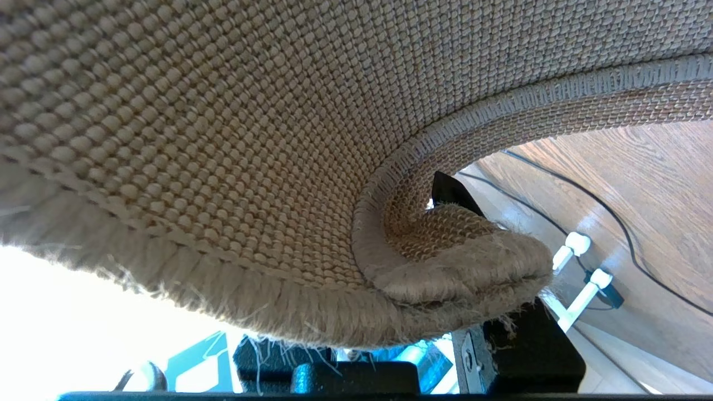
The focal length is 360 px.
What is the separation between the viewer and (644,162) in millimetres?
514

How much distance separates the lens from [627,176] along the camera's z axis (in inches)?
22.31

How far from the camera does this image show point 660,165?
49.5 centimetres

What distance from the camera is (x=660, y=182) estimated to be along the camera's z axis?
0.519 metres

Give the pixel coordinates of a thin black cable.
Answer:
[619,220]

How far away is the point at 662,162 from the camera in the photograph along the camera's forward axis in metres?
0.490

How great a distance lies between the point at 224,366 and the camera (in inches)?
30.30
